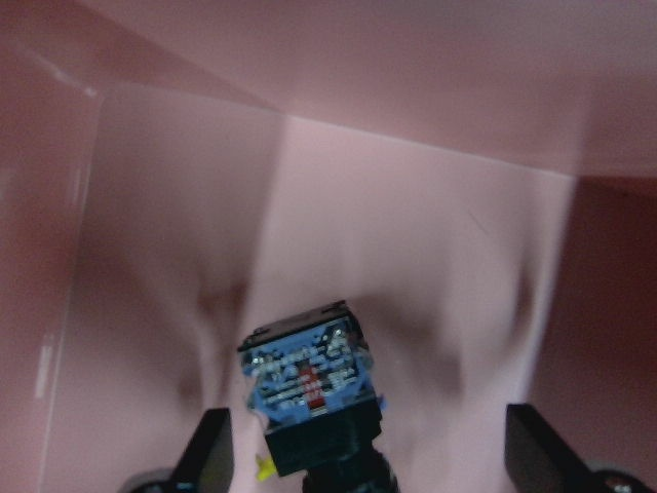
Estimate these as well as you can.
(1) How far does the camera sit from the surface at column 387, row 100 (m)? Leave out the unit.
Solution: 0.130
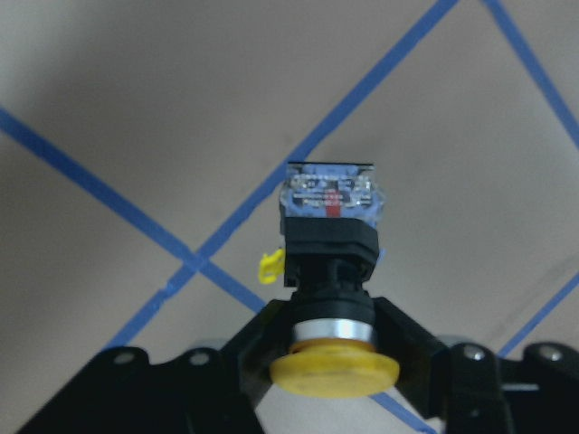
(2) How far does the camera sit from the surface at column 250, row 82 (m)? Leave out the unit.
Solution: 0.232
